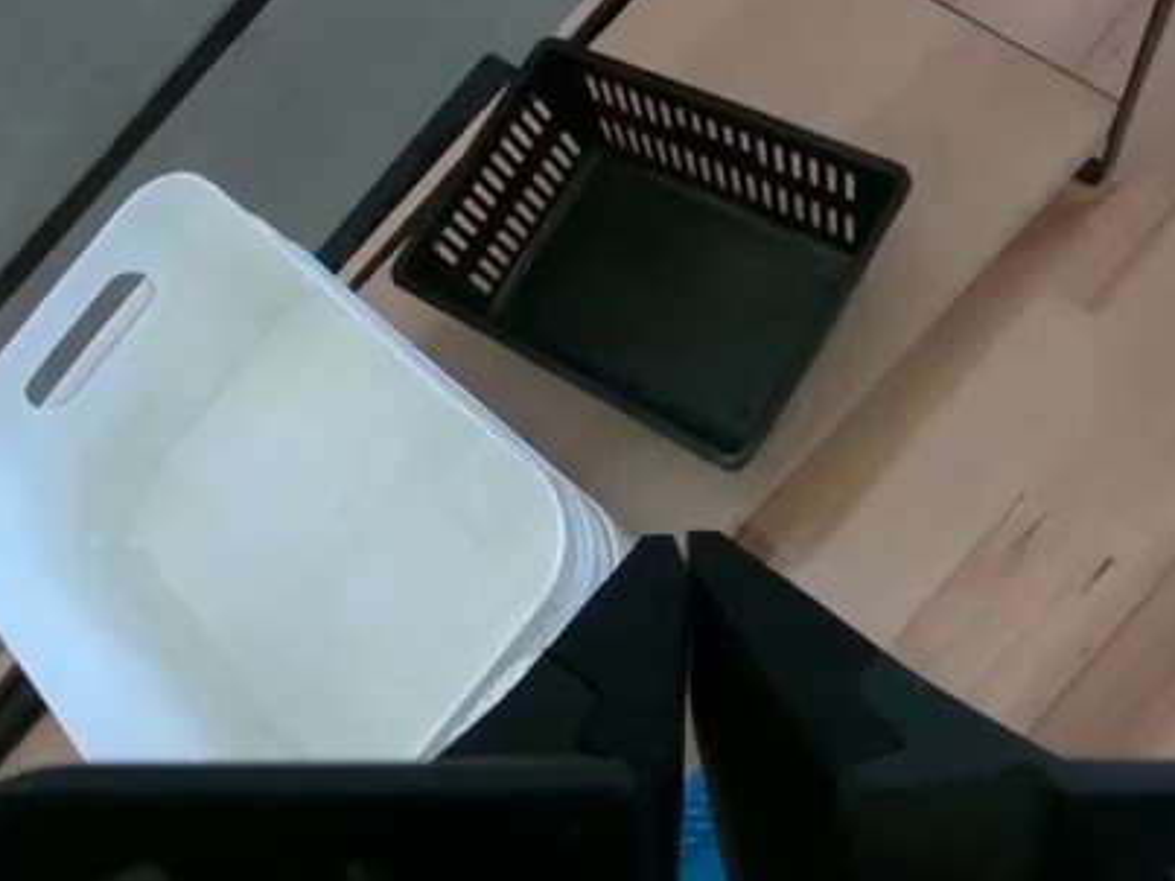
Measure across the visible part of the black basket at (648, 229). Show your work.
Physical size ≈ 15.3 cm
Opposite edges: (483, 133), (829, 326)
Apparent size = √((829 − 483)² + (326 − 133)²) = 396 px
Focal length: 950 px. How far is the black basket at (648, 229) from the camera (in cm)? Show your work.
Distance from the camera = focal length × physical size ÷ apparent size = 950 × 15.3 ÷ 396 = 36.7 cm
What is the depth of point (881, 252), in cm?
35.9
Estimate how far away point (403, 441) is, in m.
0.331
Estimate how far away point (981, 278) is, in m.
0.384
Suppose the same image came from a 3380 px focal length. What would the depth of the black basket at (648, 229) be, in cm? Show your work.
Distance from the camera = focal length × physical size ÷ apparent size = 3380 × 15.3 ÷ 396 = 130.6 cm
